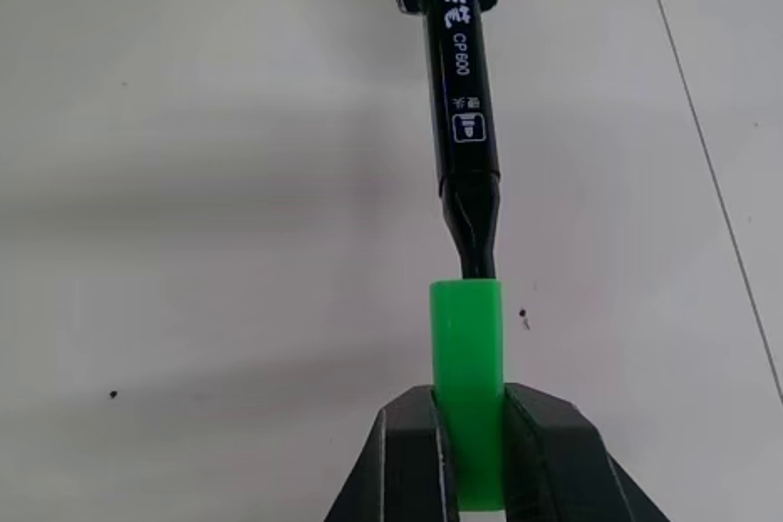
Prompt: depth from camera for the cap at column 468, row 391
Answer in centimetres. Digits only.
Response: 9.5

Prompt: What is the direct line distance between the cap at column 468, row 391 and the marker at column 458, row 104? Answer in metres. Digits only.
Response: 0.058

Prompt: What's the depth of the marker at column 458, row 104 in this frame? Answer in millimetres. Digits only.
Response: 121

